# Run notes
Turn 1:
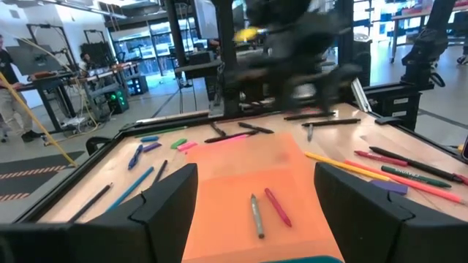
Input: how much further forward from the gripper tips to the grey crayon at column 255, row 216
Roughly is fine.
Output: Roughly 179 millimetres
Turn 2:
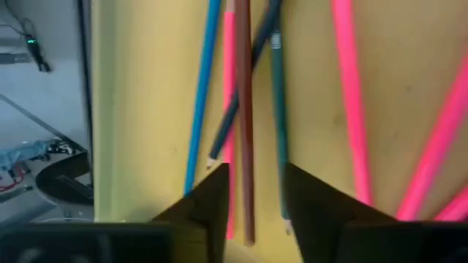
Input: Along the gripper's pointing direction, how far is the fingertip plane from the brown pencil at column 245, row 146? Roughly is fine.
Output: Roughly 41 millimetres
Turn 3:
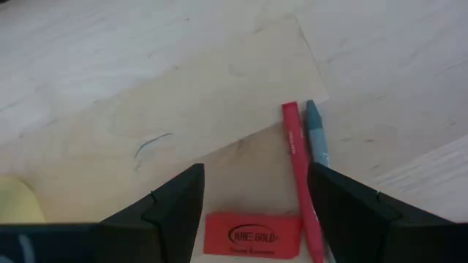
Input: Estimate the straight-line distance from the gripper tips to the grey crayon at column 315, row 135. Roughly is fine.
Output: Roughly 37 millimetres
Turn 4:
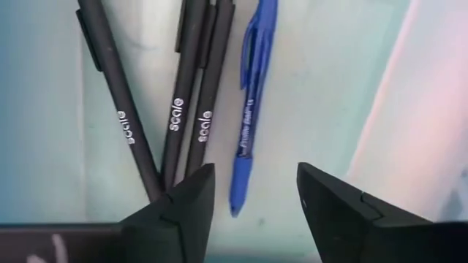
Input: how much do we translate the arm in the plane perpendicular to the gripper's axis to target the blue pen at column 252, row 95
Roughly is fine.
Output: 1 millimetre to the left, then 30 millimetres up
